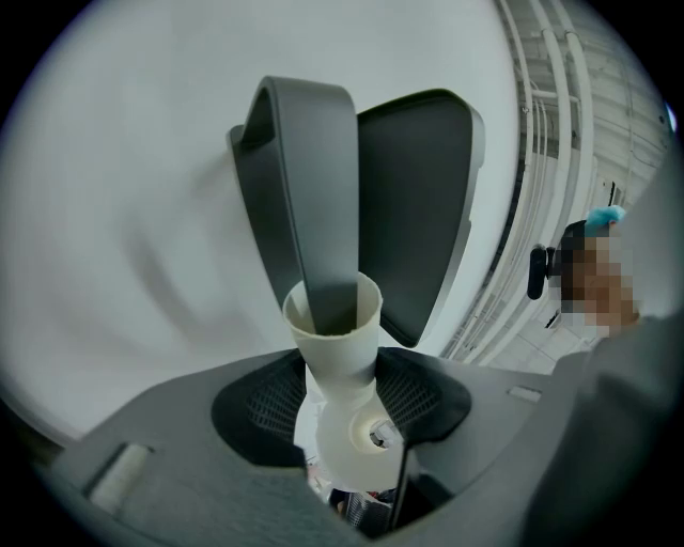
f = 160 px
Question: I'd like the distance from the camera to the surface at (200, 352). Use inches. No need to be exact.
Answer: Roughly 6 in from the viewpoint.

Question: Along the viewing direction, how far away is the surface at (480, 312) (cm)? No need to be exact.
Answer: 134 cm from the camera.

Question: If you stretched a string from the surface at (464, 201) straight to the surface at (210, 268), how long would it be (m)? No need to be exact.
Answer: approx 0.19 m

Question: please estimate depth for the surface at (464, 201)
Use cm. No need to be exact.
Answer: 6 cm from the camera.

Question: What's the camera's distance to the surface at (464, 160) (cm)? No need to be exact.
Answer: Estimated at 6 cm.

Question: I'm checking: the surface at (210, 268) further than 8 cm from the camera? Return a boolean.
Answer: True

